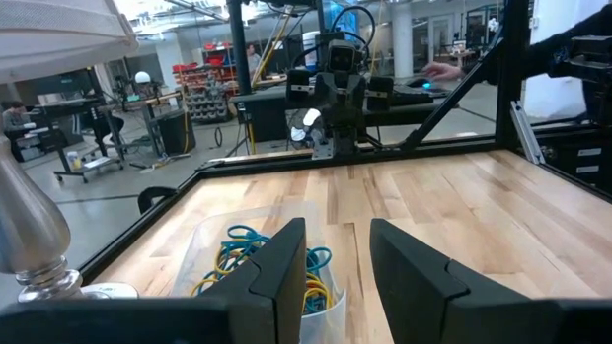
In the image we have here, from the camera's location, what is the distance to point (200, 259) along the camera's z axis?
359mm

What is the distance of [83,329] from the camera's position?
35 mm

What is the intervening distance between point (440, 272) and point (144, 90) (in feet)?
14.32

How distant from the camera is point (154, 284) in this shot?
0.36m

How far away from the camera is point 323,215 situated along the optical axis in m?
0.45

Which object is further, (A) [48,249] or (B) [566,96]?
(B) [566,96]

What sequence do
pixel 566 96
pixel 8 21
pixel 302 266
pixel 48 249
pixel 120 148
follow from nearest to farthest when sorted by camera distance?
pixel 302 266
pixel 8 21
pixel 48 249
pixel 566 96
pixel 120 148

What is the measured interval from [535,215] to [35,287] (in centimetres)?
55.7

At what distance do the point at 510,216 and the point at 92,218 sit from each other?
2.55 m

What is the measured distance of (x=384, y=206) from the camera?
0.47m

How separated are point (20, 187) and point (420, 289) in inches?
12.60

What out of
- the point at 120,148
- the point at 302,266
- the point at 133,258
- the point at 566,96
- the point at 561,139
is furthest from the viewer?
the point at 120,148

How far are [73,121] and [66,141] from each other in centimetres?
24.9

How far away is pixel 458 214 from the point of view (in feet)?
1.43

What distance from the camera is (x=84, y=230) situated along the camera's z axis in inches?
81.94

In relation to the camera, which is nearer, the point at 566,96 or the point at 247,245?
the point at 247,245

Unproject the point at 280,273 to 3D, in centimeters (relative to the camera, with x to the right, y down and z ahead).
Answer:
(-0.5, 2.1, 6.7)

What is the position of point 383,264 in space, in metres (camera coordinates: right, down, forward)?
(0.022, 0.026, 0.090)

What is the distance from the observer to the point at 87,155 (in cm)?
350.4

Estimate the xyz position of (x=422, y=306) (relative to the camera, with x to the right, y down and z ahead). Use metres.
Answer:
(0.025, 0.028, 0.066)

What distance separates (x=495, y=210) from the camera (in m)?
0.44

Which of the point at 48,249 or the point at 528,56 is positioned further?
the point at 528,56

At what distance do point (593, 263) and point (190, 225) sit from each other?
0.48m
